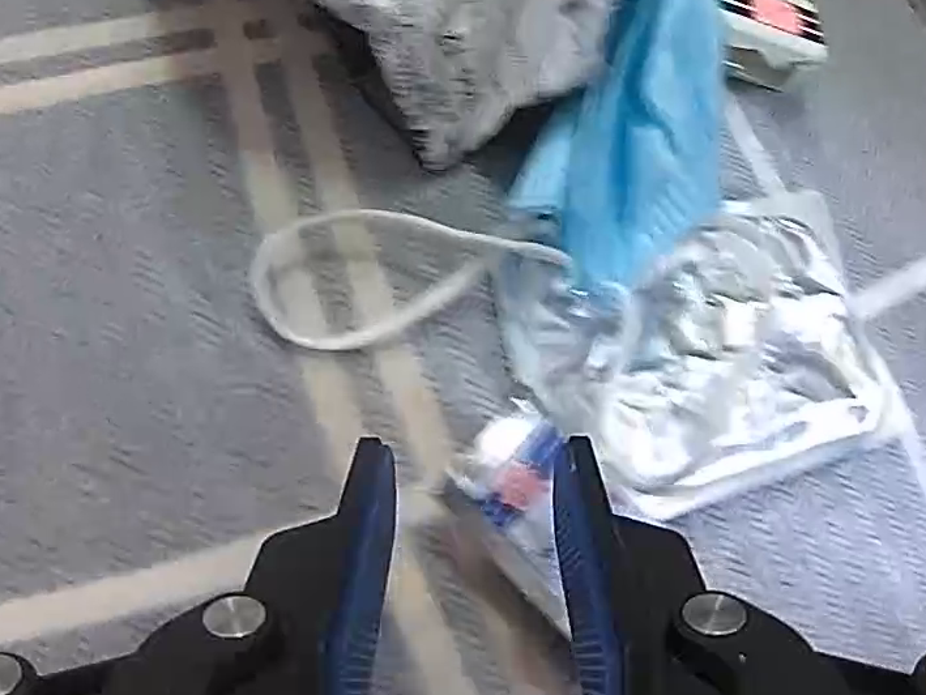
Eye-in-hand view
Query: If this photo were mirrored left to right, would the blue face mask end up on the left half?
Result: Yes.
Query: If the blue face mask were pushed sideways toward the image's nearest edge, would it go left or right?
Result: Right.
